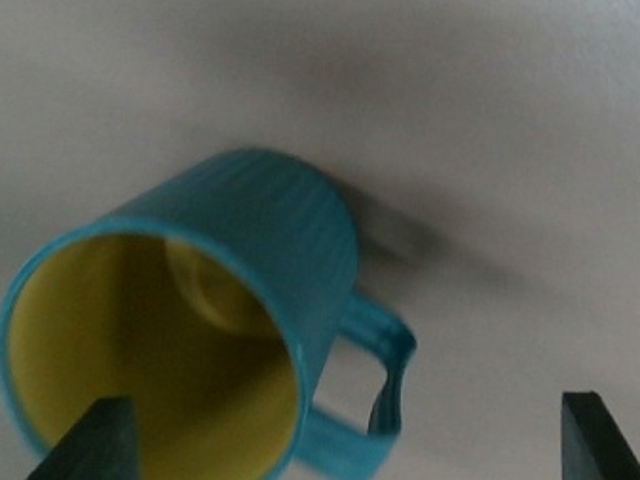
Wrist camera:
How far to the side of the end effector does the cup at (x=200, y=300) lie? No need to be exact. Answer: 6 cm to the left
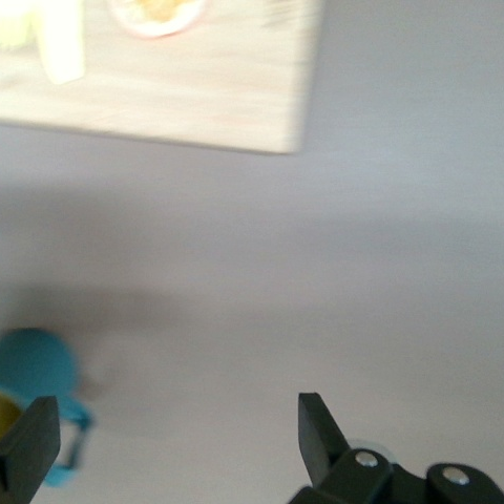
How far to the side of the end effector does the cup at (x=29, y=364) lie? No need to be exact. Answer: 11 cm to the left
